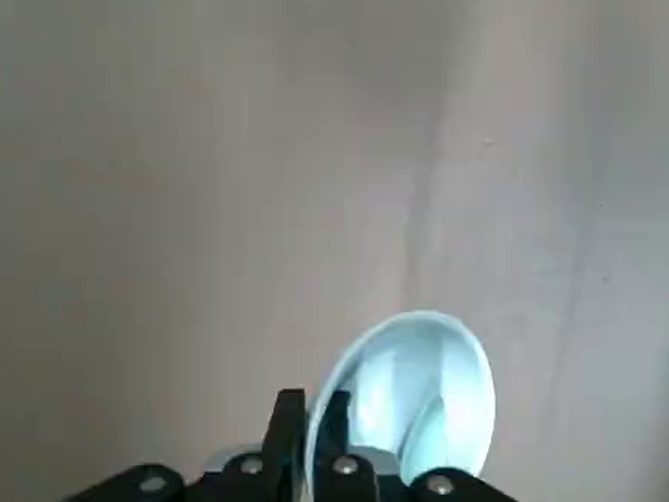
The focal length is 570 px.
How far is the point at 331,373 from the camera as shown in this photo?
14.8 centimetres

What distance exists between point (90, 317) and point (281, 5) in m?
0.201

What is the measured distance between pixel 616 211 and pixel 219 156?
32.7 centimetres

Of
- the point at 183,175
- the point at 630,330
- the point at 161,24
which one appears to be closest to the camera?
the point at 161,24

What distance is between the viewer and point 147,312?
326mm

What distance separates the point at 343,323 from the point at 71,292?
165mm

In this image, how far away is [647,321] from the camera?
0.507 m

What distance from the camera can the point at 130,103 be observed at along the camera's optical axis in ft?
0.972

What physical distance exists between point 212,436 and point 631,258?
0.368 metres

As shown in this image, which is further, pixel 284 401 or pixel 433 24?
pixel 433 24

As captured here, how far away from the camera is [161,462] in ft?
1.148

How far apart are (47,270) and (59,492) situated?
0.430ft

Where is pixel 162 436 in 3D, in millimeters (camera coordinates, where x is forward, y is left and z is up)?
(346, 103, -111)

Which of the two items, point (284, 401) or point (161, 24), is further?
point (161, 24)

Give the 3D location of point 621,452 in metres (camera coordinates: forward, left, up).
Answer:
(0.536, -0.272, -0.191)

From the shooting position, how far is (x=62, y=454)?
0.325 meters

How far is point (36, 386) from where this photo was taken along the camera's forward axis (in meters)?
0.310

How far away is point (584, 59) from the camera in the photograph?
41.0cm

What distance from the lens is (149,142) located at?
0.304 meters

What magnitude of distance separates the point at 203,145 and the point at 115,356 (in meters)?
0.129

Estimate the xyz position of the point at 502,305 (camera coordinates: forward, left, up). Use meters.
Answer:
(0.432, -0.127, -0.041)

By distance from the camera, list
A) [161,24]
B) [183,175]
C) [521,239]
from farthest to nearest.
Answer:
[521,239]
[183,175]
[161,24]

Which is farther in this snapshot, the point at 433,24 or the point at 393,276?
the point at 393,276
